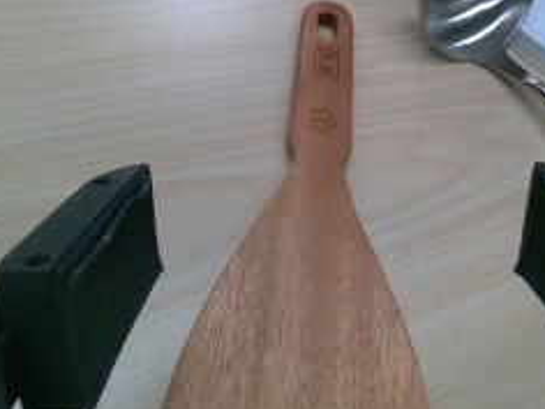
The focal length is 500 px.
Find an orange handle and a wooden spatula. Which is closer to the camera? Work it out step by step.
Orange handle: pixel (319, 137), depth: about 19.1 cm
Wooden spatula: pixel (296, 368), depth: about 14.3 cm
Comparison: 14.3 < 19.1
Closer: wooden spatula
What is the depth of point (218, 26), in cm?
22.6
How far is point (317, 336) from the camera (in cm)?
15.0
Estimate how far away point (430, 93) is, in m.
0.23
